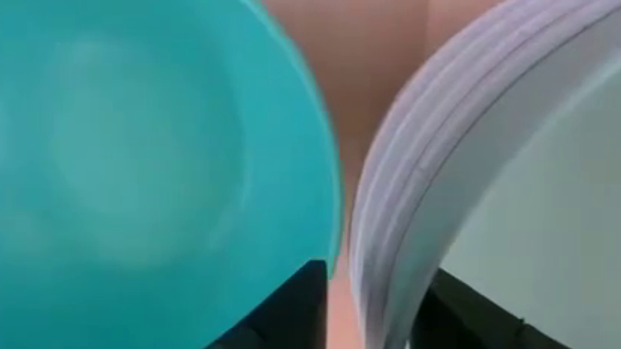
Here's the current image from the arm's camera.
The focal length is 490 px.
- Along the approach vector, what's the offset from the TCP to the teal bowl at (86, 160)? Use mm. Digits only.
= 81
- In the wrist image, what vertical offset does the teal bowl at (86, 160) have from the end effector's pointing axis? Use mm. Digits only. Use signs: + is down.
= -5
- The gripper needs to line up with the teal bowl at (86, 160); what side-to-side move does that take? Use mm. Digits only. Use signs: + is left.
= 99
